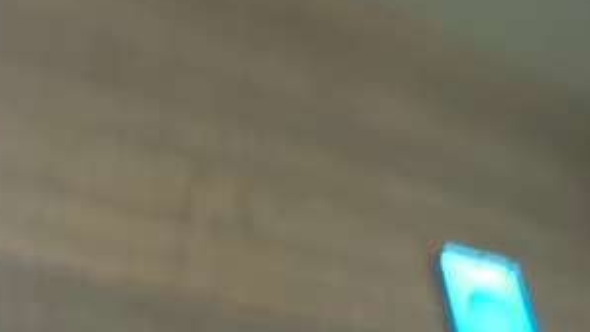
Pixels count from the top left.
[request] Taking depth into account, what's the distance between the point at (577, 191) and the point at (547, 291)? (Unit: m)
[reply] 0.165
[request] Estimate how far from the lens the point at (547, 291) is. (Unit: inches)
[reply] 18.3
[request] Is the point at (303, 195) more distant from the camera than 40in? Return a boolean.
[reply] false
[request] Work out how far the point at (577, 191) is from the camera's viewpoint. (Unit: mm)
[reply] 593
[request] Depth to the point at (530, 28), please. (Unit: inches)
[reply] 26.8
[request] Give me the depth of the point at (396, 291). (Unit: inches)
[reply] 15.5
